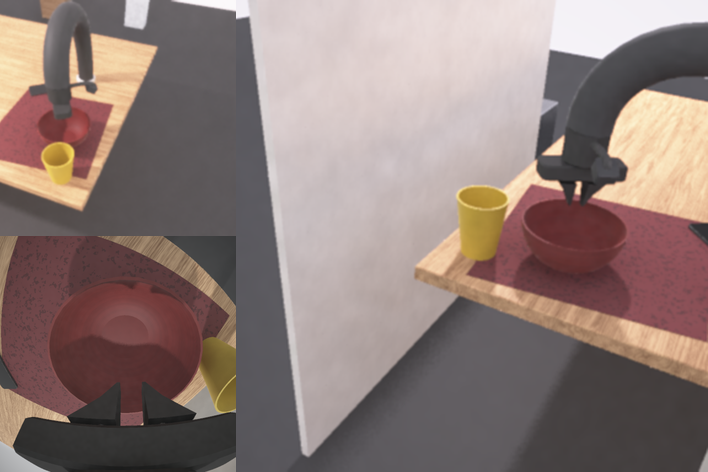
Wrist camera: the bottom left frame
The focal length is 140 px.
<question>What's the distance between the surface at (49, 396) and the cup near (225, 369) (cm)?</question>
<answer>About 35.9cm, straight-line.</answer>
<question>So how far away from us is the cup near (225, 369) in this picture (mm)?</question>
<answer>The depth is 139mm.</answer>
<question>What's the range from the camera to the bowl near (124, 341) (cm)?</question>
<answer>It's about 22.3cm away.</answer>
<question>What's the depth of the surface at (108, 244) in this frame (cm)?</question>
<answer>Roughly 15.4cm.</answer>
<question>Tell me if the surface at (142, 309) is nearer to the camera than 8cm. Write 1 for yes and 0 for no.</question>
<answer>0</answer>
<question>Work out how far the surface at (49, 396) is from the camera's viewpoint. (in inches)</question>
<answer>It's about 12.2in away.</answer>
